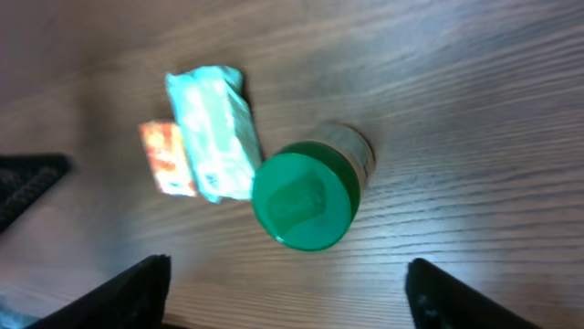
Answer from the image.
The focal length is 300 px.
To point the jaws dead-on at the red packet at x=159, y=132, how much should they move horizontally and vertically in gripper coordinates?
Left: 5.0 in, then down: 0.8 in.
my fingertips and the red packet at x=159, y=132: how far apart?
9.4 in.
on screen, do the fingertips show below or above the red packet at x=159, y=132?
Below.
